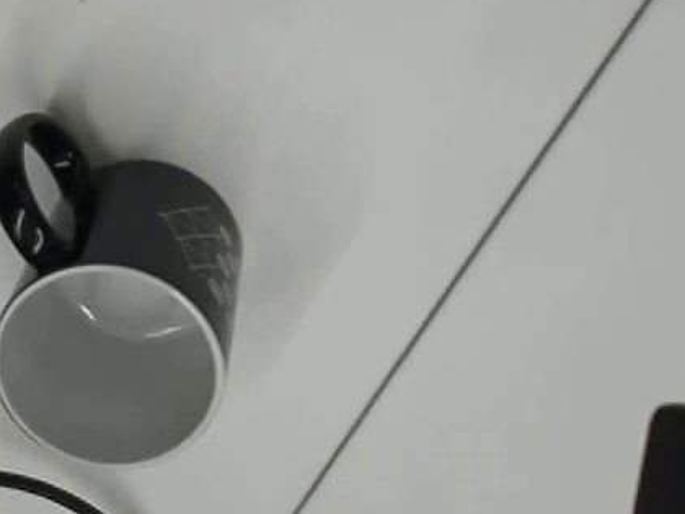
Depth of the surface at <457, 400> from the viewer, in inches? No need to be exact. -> It's about 21 inches away.
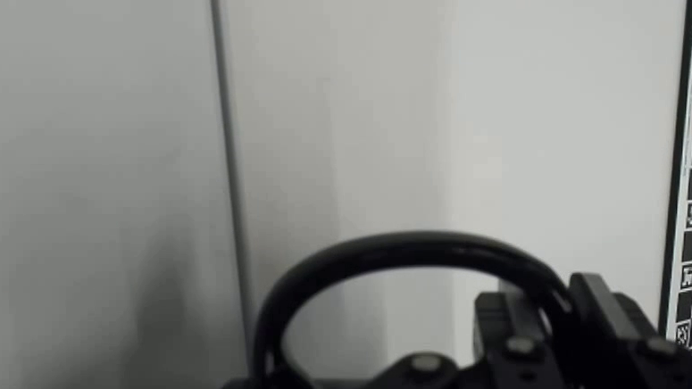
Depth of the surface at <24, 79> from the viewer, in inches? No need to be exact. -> It's about 6 inches away.
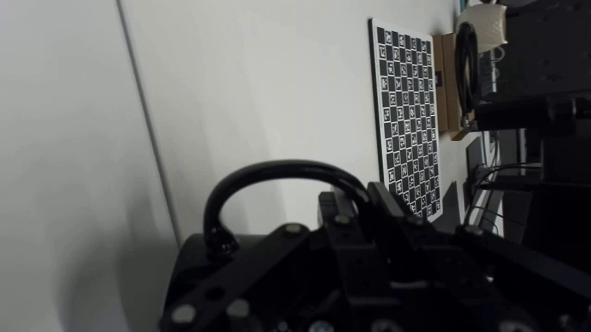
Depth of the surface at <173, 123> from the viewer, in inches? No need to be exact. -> It's about 8 inches away.
